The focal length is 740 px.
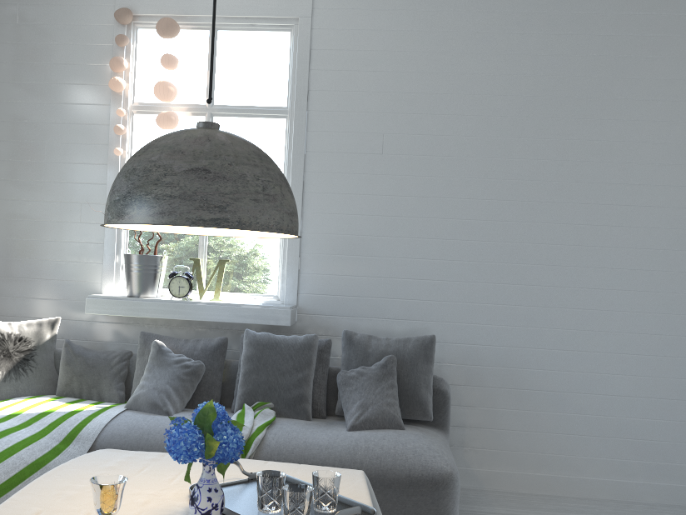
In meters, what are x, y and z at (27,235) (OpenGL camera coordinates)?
(-2.40, 0.17, -5.54)

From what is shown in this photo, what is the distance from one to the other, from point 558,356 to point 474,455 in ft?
3.02

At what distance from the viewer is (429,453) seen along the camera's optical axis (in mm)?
4122

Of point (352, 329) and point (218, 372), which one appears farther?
point (352, 329)

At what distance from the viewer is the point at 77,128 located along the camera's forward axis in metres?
5.53

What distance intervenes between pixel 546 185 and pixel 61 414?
3.58m

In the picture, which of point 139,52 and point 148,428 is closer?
point 148,428

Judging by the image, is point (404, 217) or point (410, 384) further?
point (404, 217)

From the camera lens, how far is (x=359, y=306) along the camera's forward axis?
536 centimetres

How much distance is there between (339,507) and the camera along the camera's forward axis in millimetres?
2391

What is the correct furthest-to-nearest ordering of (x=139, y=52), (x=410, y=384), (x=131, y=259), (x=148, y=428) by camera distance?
(x=139, y=52) → (x=131, y=259) → (x=410, y=384) → (x=148, y=428)

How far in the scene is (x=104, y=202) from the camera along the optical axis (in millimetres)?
5502

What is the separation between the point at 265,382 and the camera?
4.70m

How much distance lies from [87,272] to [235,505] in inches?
141

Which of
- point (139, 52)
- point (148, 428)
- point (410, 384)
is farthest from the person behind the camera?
point (139, 52)

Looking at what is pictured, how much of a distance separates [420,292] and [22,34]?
141 inches

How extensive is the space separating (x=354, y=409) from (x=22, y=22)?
3841mm

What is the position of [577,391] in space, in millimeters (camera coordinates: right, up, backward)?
(1652, -944, -5235)

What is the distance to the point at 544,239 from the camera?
528cm

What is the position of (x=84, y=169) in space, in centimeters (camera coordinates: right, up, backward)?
(-195, 66, -552)

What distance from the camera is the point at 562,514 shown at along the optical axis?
475 cm

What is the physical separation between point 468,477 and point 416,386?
976 millimetres

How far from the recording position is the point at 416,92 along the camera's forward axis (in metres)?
5.36
